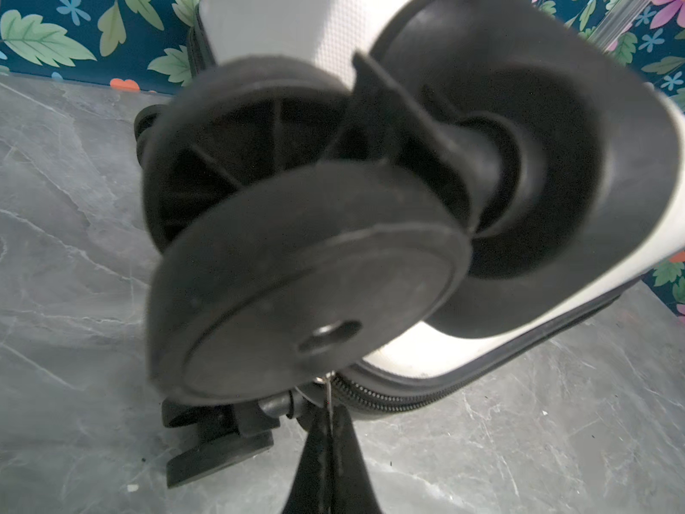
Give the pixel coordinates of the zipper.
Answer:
(388, 398)

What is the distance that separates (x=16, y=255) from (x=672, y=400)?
2.363 feet

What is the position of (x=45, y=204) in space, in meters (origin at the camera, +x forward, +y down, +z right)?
(0.239, -0.041, -0.253)

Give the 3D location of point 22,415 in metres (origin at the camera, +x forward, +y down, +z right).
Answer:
(0.164, 0.087, -0.188)

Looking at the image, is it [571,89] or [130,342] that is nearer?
[571,89]

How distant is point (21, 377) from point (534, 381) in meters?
0.438

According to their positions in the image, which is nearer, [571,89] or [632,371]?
[571,89]

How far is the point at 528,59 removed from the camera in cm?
7.0

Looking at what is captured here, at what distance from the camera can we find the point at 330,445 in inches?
2.93

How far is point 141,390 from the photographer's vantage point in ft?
0.628

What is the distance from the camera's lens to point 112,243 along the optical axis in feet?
0.788

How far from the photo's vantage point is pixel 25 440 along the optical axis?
15.9 centimetres

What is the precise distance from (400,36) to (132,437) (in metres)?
0.238

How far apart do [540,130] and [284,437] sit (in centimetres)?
22.0

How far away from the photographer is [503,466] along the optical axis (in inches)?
9.92

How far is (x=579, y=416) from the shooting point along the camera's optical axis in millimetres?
315

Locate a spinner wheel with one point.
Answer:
[309, 285]

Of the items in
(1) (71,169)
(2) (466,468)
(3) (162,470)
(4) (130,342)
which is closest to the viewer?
(3) (162,470)

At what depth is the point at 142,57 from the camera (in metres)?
0.361
